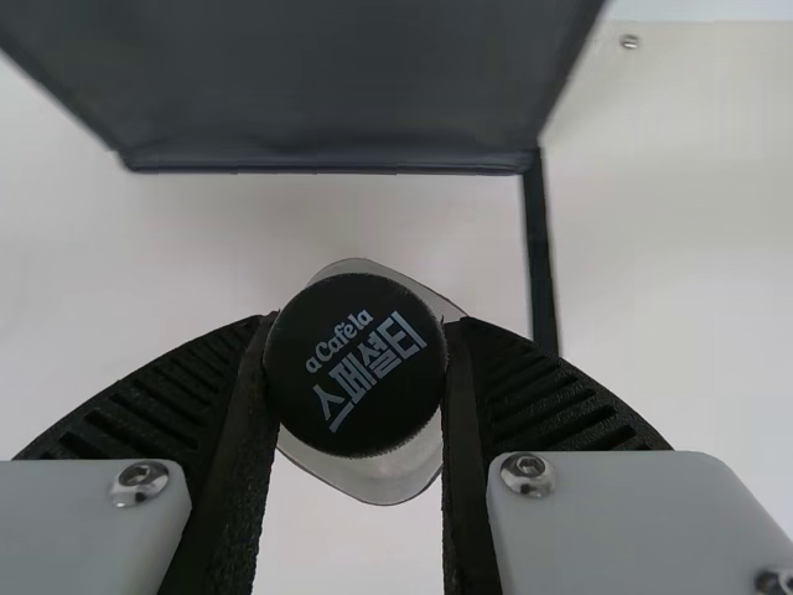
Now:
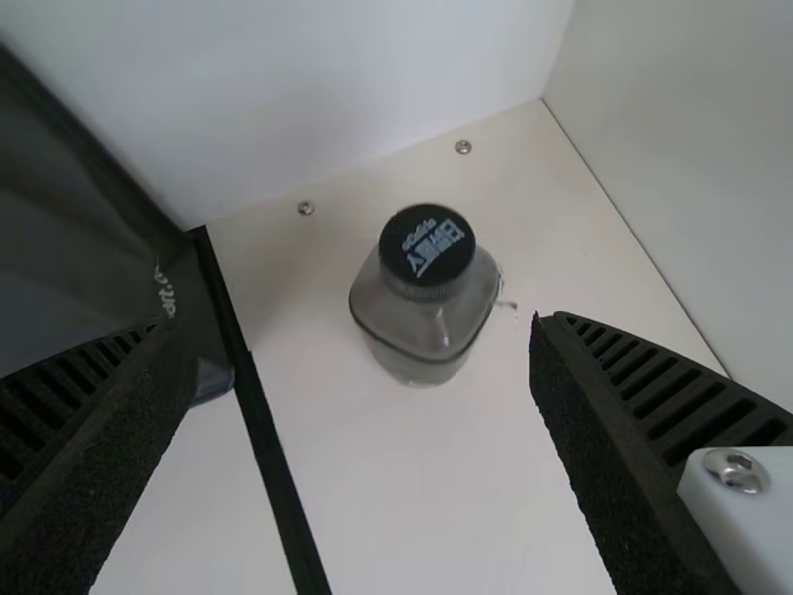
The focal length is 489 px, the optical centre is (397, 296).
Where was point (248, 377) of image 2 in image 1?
[536, 170]
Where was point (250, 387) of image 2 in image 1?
[537, 180]
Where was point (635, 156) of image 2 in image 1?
out of view
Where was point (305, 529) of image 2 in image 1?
[555, 316]
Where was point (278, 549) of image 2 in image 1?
[526, 322]
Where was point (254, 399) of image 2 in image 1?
[537, 191]
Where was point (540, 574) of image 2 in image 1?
[760, 439]
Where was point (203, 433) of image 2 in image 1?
[483, 201]
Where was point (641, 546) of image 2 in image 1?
on the gripper
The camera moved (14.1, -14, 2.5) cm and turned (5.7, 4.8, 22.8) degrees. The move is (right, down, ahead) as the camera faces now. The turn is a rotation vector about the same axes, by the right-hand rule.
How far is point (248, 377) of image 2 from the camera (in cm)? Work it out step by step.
Same point in image 1: (536, 170)
Lens distortion: small
Corrected for the turn = (536, 170) rotated by (-5.7, -4.8, -22.8) degrees = (443, 187)
Parallax in x = 443 − 248 = 195 px
Pixels from centre = 443 − 397 = 46 px
Depth = (focal length × move right − pixels from centre × move ahead) / parallax = (489 × 14.1 − 46 × 2.5) / 195 = (6894.9 − 115) / 195 = 6779.9 / 195 = 34.8 cm
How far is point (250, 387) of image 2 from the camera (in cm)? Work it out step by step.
Same point in image 1: (537, 180)
Lens distortion: small
Corrected for the turn = (537, 180) rotated by (-5.7, -4.8, -22.8) degrees = (448, 195)
Parallax in x = 448 − 250 = 198 px
Pixels from centre = 448 − 397 = 51 px
Depth = (focal length × move right − pixels from centre × move ahead) / parallax = (489 × 14.1 − 51 × 2.5) / 198 = (6894.9 − 127.5) / 198 = 6767.4 / 198 = 34.2 cm
